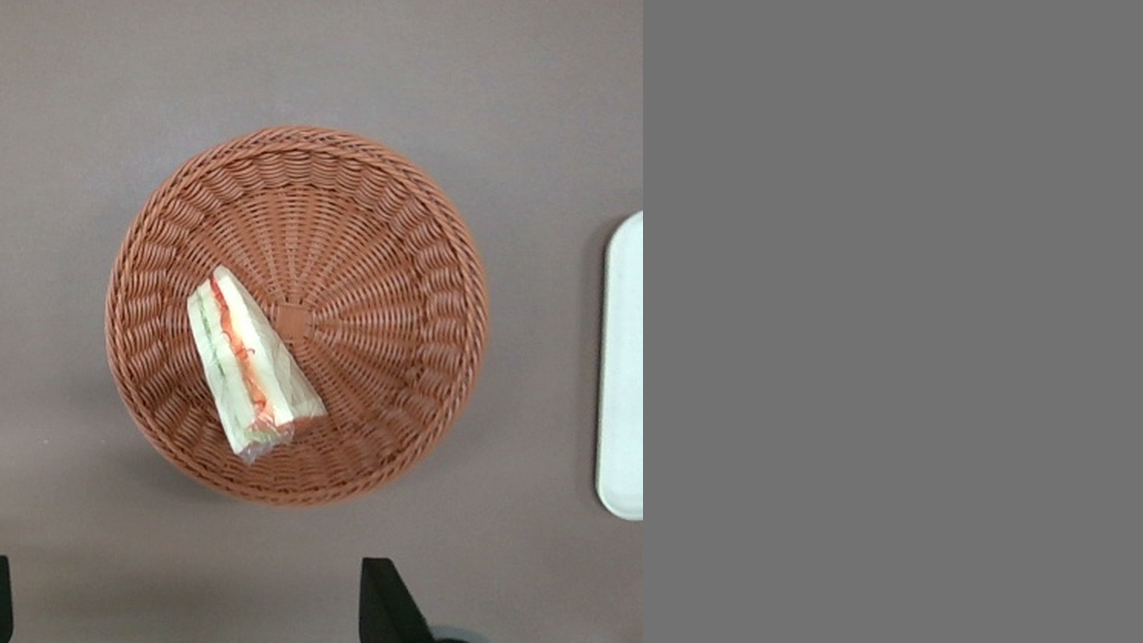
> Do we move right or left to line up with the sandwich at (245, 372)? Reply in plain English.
The lateral correction needed for the sandwich at (245, 372) is to the right.
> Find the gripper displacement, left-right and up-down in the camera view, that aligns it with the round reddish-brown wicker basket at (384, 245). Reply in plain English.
To aim the arm at the round reddish-brown wicker basket at (384, 245), jog it 13.5cm to the right and 10.3cm up.
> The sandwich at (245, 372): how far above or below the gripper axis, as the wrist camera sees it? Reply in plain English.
The tool-frame vertical offset from the gripper line to the sandwich at (245, 372) comes out to 1.2cm up.
